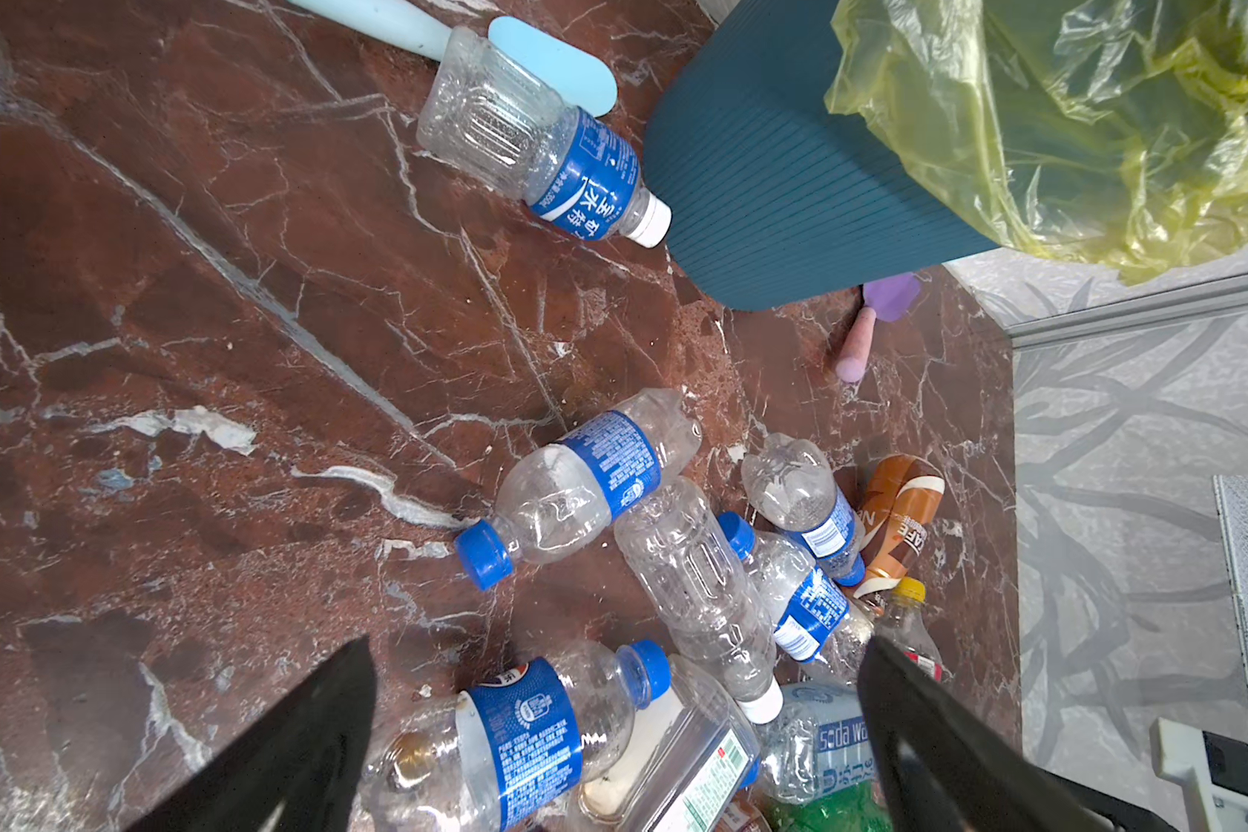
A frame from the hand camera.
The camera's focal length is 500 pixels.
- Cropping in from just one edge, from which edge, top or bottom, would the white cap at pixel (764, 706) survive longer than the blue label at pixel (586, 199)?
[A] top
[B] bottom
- A
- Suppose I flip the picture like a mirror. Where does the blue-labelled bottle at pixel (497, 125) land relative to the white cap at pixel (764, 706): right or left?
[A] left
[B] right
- B
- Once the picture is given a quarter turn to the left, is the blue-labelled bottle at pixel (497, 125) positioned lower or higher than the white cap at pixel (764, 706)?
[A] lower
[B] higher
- A
